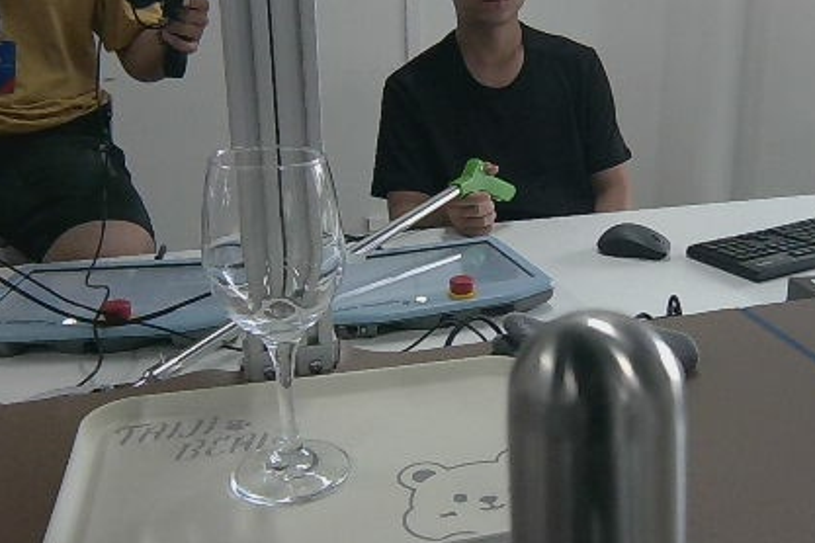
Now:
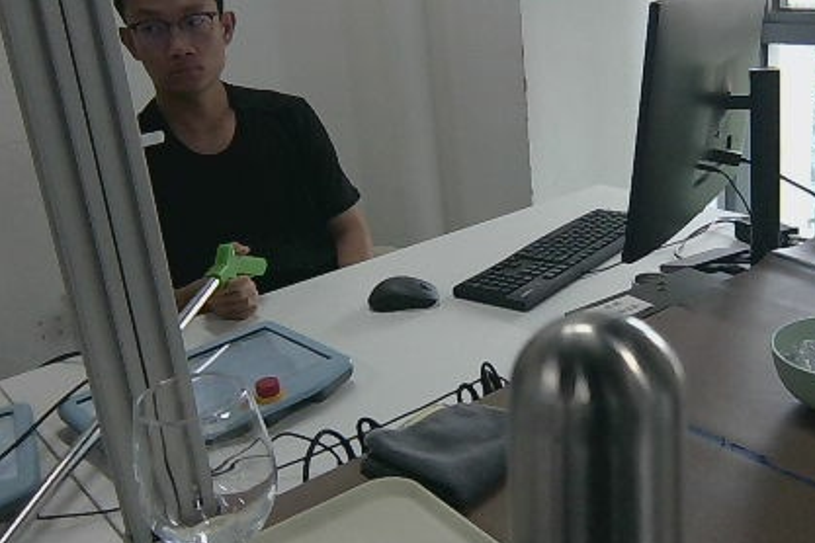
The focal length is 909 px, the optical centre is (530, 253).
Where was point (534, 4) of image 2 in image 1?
out of view
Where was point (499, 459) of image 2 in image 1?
hidden
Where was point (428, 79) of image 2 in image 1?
[741, 67]
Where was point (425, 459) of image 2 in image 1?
hidden
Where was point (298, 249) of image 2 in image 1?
[558, 196]
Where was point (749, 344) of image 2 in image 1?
out of view
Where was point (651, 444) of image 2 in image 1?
on the gripper
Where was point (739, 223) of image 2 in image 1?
out of view
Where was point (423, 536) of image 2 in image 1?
hidden
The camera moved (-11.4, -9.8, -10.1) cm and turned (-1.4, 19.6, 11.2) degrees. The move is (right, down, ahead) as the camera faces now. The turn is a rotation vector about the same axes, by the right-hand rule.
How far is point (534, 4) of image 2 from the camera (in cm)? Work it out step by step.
In image 1: out of view, so can't triangulate
Depth ≈ 250.0 cm
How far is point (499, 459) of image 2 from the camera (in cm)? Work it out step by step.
In image 1: hidden, so can't triangulate
Depth ≈ 76.4 cm
